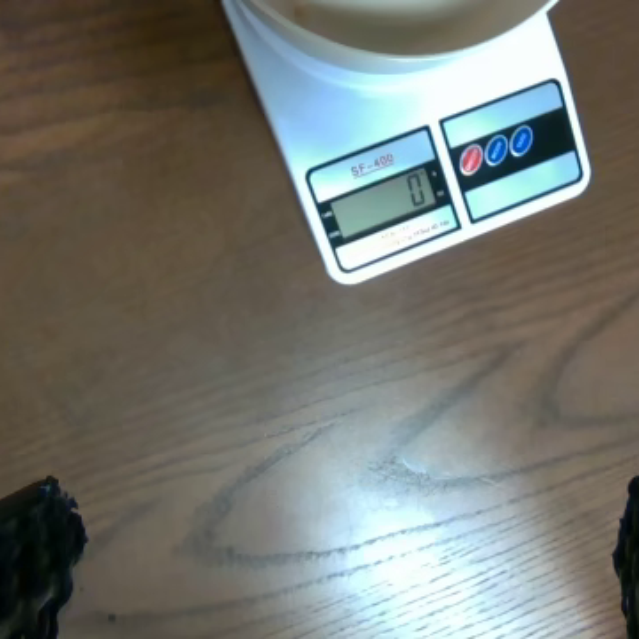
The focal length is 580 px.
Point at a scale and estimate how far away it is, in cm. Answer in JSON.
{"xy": [433, 151], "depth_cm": 29.2}
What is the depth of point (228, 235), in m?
0.302
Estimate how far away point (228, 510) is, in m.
0.313
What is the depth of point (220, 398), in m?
0.308
